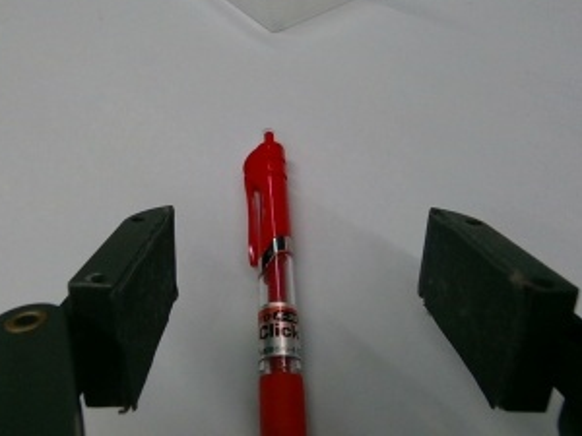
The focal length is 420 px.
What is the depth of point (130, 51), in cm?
22.8
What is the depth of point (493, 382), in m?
0.073
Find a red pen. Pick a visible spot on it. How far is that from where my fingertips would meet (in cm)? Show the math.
Where the fingertips would meet: at (290, 227), depth ≈ 11.2 cm
Red pen: at (264, 165), depth ≈ 15.5 cm
Forward = object depth − fingertip depth = 15.5 − 11.2 = 4.3 cm
Right of the fingertips ≈ -0.6 cm
Down from the fingertips ≈ -2.0 cm
Straight-line distance = √(forward² + right² + down²) = √(4.3² + (-0.6)² + (-2.0)²) = 4.8 cm
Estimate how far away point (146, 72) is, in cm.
21.5
